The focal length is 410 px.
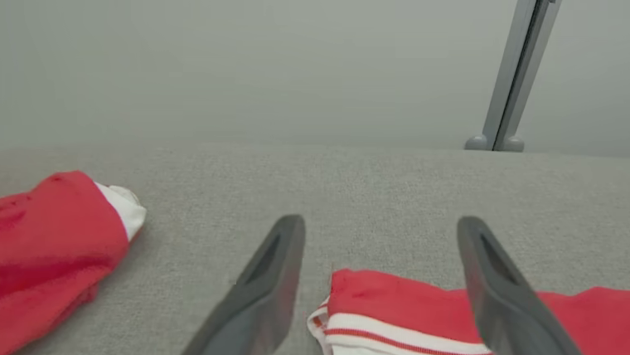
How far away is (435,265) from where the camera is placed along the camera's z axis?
26.0 cm

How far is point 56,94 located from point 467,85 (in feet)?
2.133

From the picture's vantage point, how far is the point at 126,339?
0.229 m

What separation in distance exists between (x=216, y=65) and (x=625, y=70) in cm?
66.7

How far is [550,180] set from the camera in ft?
1.157

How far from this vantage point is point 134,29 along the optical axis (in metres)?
0.642

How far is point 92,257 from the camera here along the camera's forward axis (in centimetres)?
24.8

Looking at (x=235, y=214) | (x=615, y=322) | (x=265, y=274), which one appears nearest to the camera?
(x=265, y=274)

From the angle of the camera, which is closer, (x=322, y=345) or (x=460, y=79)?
(x=322, y=345)

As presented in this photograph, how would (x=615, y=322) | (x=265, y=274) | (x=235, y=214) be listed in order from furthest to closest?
(x=235, y=214), (x=615, y=322), (x=265, y=274)

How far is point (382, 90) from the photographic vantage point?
2.159ft

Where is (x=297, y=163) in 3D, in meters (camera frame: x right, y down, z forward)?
(-0.015, -0.012, 0.385)

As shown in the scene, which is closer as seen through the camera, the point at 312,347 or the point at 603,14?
the point at 312,347

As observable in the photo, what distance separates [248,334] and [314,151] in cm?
33.9

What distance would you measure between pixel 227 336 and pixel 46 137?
80.9 cm

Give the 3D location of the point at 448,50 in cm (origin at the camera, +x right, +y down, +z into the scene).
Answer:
(20.7, -19.9, 61.3)

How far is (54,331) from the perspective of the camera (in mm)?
236

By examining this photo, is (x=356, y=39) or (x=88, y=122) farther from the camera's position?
(x=88, y=122)

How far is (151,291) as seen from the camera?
0.256m

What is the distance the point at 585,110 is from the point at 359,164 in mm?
519

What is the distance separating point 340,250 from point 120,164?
8.98 inches

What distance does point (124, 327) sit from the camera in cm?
23.6

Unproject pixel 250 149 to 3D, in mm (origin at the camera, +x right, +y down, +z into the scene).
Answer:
(-61, -26, 413)
